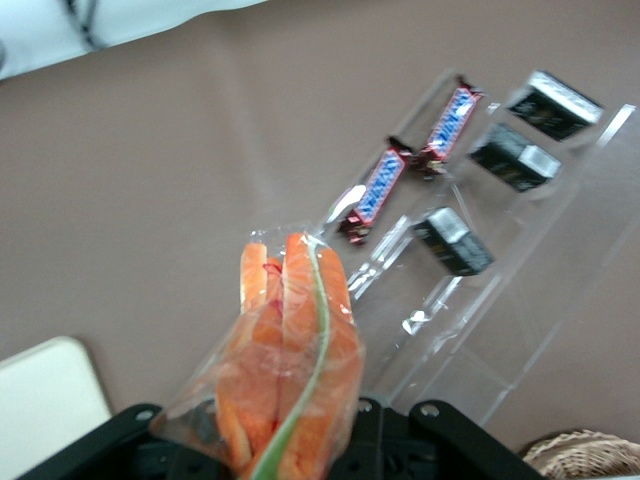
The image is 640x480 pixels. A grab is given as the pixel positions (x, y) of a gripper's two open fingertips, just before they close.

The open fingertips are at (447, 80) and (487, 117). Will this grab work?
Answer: No

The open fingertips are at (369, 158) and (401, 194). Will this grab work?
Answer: Yes

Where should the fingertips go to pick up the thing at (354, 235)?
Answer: [[379, 144], [436, 185]]

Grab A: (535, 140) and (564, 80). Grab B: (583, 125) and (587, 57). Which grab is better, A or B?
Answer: A

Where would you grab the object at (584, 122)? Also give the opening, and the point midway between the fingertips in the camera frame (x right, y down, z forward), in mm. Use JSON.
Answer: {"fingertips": [[525, 76], [577, 141]], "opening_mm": 88, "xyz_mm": [240, -140, 405]}

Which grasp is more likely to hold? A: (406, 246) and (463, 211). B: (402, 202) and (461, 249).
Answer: A

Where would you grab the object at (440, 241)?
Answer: [[428, 205], [467, 283]]

